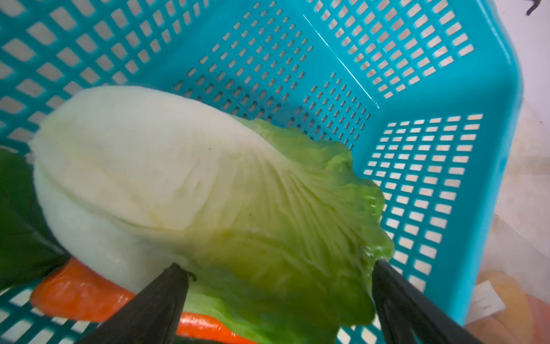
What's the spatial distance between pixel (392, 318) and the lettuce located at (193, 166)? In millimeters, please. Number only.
108
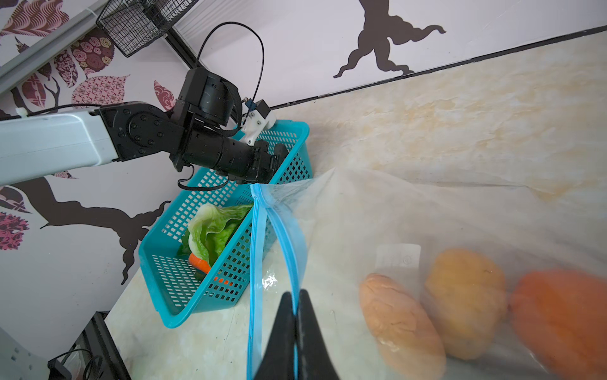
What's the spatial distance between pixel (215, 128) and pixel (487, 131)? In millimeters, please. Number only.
404
